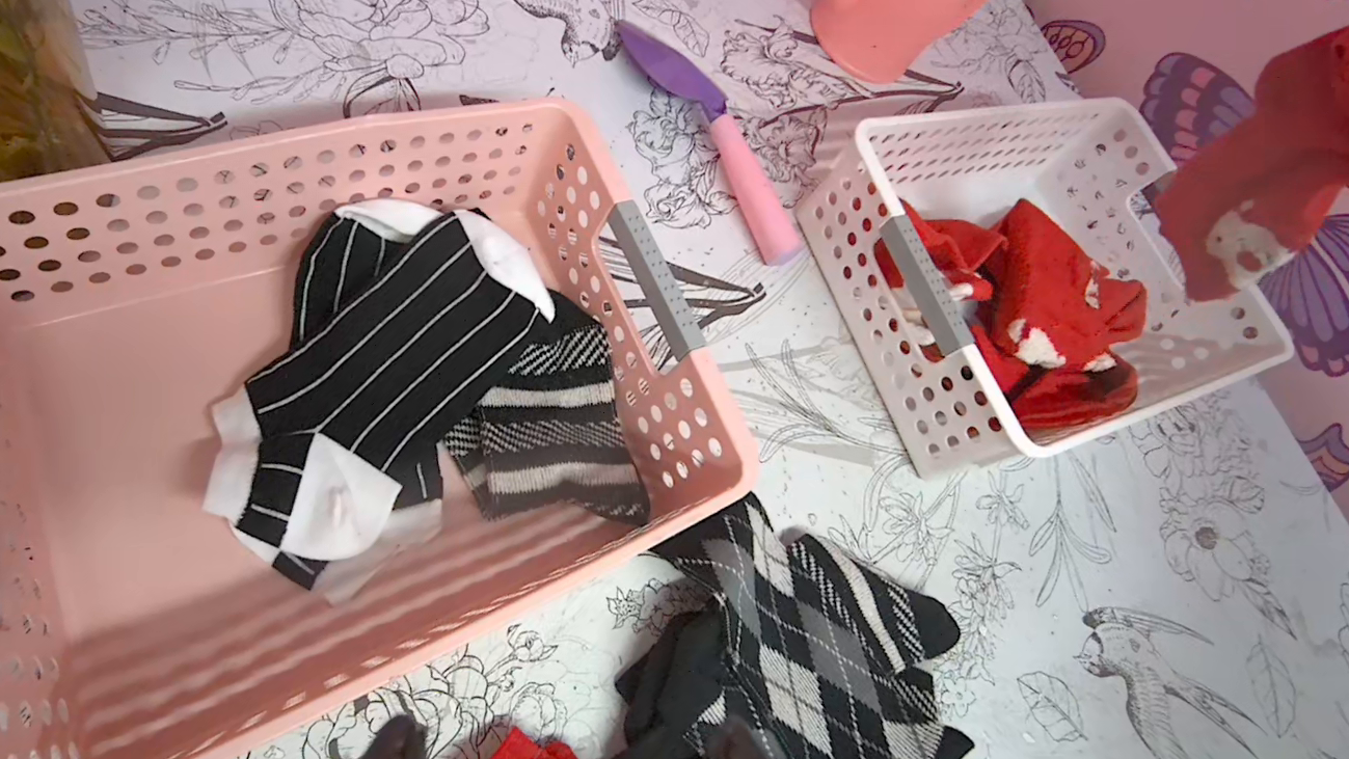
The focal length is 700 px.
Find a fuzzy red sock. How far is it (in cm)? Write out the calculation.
Location: (1342, 95)
Edge pixels: (1269, 61), (1343, 186)
Apparent span = sqrt((1343 - 1269)^2 + (186 - 61)^2) = 145 px
Actual span ≈ 6.2 cm
Distance from the camera = focal length * actual span / apparent span = 700 * 6.2 / 145 = 29.9 cm
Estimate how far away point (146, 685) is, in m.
0.28
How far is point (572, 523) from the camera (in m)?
0.36
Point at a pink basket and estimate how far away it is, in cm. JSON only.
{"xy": [81, 302], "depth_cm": 32.3}
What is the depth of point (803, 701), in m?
0.33
